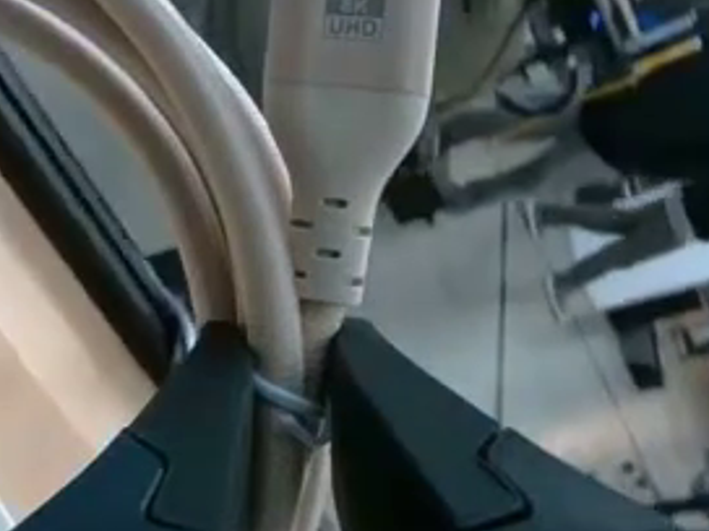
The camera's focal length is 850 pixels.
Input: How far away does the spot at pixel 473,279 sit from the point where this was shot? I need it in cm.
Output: 374.8cm
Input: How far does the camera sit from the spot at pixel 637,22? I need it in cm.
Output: 274.7cm
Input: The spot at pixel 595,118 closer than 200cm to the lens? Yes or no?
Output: No
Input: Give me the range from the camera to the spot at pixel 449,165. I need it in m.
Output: 3.171m
